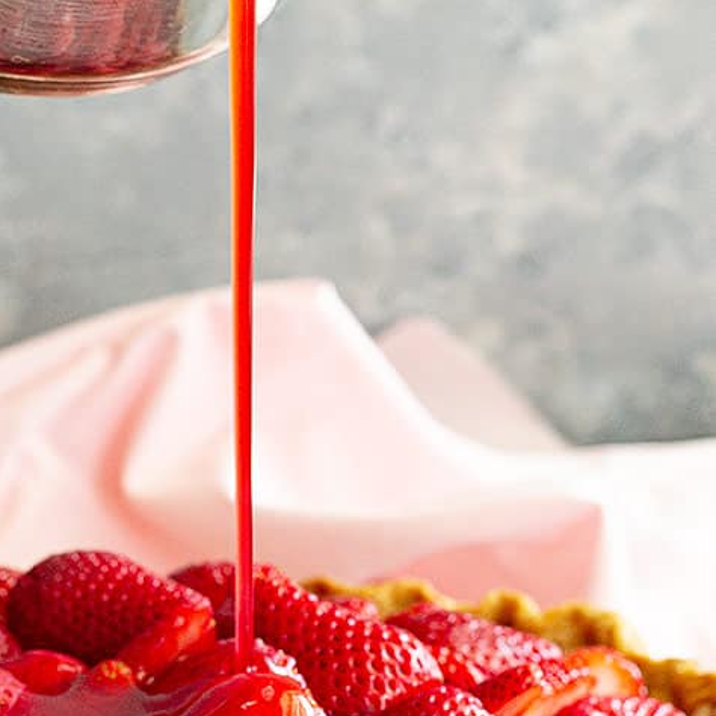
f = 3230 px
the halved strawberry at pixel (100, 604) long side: 4.3 cm
